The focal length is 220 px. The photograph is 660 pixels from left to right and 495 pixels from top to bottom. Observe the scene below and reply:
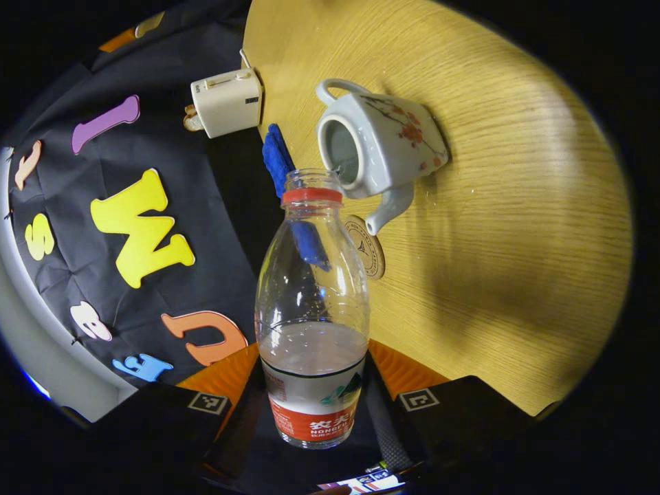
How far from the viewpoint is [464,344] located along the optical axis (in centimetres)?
14.2

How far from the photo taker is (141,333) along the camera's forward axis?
541mm

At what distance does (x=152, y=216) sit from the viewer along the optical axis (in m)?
0.47

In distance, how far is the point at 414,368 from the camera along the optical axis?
0.09 metres

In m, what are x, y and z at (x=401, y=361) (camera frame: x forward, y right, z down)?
(0.099, 0.040, 0.069)

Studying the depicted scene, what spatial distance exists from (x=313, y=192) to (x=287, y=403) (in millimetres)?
116

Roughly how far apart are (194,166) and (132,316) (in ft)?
2.11

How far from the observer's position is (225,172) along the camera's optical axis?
51.6 cm

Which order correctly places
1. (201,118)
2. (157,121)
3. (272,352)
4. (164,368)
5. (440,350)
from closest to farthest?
(272,352), (440,350), (201,118), (157,121), (164,368)

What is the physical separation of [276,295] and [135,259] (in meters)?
0.68

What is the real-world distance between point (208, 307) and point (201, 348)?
8.68 inches

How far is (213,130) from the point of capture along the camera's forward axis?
0.40 meters

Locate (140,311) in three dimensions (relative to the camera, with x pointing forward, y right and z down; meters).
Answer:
(0.523, -0.657, 0.253)

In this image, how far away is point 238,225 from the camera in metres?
0.56

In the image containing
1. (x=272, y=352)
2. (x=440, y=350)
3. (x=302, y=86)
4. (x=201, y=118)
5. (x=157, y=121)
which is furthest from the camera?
(x=157, y=121)

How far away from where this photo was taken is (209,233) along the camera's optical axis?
0.54 metres

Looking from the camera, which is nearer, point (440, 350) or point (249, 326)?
point (440, 350)

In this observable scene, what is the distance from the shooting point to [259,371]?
0.10 meters

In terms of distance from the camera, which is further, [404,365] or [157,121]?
[157,121]

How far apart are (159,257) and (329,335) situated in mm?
648

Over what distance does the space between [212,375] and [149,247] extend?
24.40 inches

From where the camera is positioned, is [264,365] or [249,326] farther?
[249,326]

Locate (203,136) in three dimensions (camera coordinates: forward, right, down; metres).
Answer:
(0.462, -0.344, -0.355)
